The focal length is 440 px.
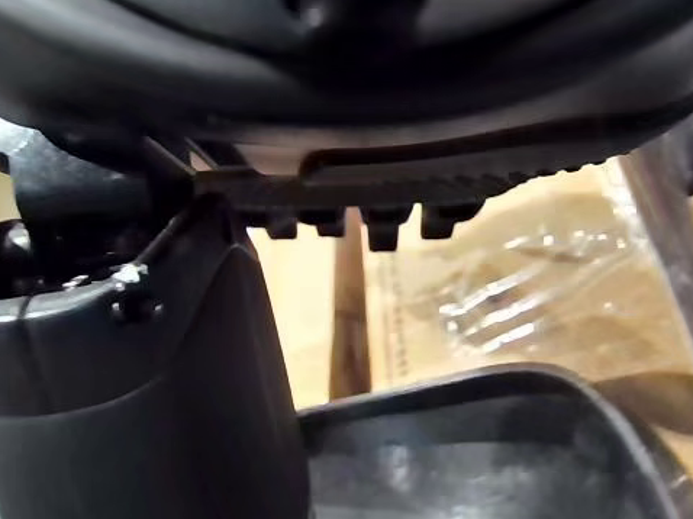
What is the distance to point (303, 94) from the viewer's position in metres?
0.053

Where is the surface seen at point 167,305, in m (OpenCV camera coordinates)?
(-0.022, 0.006, 0.051)

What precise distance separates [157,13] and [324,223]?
0.168ft

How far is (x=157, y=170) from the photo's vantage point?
6.0 cm

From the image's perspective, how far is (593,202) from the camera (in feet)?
0.494

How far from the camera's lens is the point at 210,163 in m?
0.066

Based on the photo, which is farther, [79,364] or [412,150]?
[412,150]

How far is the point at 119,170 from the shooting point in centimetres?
5.8

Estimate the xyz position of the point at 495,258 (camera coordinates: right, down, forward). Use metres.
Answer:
(0.055, 0.000, 0.167)

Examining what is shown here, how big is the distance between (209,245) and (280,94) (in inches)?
0.87

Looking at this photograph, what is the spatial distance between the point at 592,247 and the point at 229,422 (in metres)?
0.133

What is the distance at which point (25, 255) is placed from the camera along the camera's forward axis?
0.196ft

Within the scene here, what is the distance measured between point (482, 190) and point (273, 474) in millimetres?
59

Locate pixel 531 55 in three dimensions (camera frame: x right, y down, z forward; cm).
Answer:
(2.1, -2.3, 5.2)

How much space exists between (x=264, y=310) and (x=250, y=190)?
21mm

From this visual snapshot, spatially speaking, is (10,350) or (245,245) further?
(245,245)

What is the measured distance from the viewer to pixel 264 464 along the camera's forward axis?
6.5cm

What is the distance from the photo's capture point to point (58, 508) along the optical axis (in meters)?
0.050

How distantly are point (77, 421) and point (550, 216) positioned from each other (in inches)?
6.04

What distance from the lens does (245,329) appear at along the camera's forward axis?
0.063 meters

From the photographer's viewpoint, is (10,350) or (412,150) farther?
(412,150)
